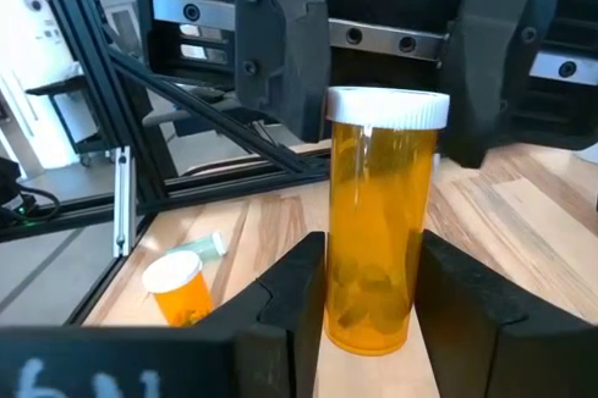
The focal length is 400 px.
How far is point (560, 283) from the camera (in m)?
0.318
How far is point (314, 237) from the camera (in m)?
0.100
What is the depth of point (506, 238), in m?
0.384
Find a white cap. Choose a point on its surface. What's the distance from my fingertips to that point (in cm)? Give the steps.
Where the fingertips would meet: at (367, 247), depth ≈ 10.9 cm
White cap: at (388, 109), depth ≈ 8.2 cm
Ahead = object depth − fingertip depth = 8.2 − 10.9 = -2.7 cm
Right of the fingertips ≈ 0.2 cm
Down from the fingertips ≈ -3.3 cm
Total distance = √(ahead² + right² + down²) = √((-2.7)² + 0.2² + (-3.3)²) = 4.3 cm
